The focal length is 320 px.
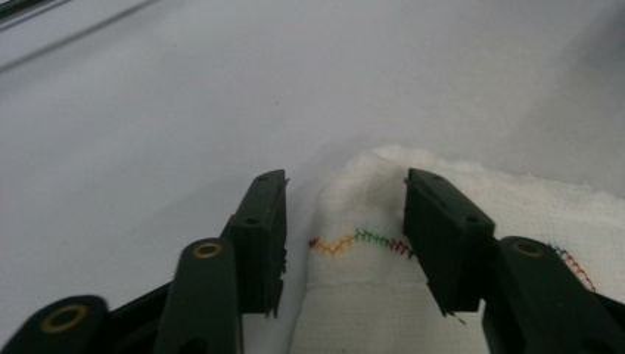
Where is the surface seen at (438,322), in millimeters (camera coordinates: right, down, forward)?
(35, 41, 89)

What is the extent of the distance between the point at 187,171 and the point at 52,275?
0.054 metres

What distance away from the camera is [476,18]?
0.167 metres

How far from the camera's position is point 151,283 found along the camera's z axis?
107 mm

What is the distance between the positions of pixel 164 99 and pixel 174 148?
0.076 feet

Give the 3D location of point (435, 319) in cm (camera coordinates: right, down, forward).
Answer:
(3.4, 4.0, 8.9)

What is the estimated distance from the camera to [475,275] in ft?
0.224

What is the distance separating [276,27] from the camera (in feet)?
0.498

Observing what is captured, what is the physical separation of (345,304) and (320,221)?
0.085 ft

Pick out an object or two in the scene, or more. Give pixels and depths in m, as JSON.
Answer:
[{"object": "cloth", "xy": [360, 310], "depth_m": 0.087}]

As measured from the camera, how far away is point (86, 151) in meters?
0.121

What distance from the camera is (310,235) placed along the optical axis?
0.351 feet

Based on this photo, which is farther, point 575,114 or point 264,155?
point 575,114

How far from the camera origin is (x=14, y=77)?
129 mm

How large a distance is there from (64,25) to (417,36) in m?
0.163

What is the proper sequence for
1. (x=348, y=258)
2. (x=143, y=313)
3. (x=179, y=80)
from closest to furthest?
(x=143, y=313)
(x=348, y=258)
(x=179, y=80)

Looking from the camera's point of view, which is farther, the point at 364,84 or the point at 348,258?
the point at 364,84

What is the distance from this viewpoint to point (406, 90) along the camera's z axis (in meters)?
0.146
